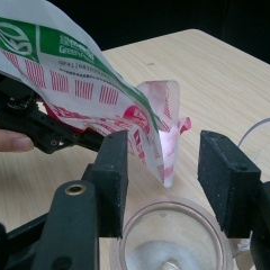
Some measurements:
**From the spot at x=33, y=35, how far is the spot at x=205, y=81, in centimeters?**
A straight line from the spot at x=33, y=35 to the spot at x=205, y=81 would be 40.3 cm long.

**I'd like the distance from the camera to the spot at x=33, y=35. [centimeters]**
The spot at x=33, y=35 has a depth from the camera of 11.5 cm.

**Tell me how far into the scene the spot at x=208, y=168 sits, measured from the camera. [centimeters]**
Looking through the camera, the spot at x=208, y=168 is about 9.3 cm away.

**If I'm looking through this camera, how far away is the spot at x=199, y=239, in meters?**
From the viewpoint of this photo, the spot at x=199, y=239 is 0.173 m away.

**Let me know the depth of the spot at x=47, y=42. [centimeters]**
The camera sees the spot at x=47, y=42 at a depth of 11.7 cm.

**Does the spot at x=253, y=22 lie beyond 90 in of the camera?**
no

